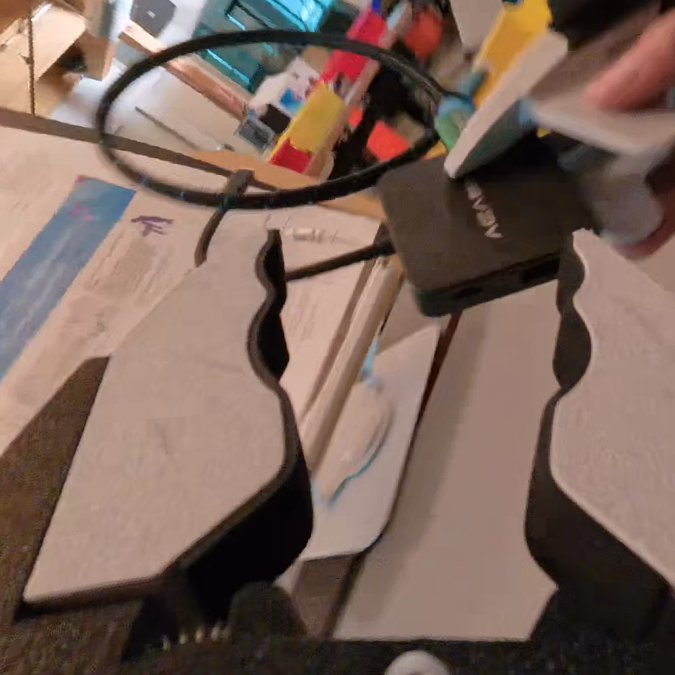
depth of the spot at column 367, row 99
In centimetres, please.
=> 225.8cm, roughly.
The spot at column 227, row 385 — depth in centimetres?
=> Looks like 8.8cm.
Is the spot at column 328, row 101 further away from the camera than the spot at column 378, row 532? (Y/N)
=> Y
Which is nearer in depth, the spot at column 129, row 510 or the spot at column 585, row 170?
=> The nearer one is the spot at column 129, row 510.
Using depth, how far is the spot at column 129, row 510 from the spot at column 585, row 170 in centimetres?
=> Around 19.9cm.
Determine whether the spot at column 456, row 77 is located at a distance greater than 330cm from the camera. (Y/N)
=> Y
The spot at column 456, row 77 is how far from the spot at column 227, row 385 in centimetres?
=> Just about 467.6cm.
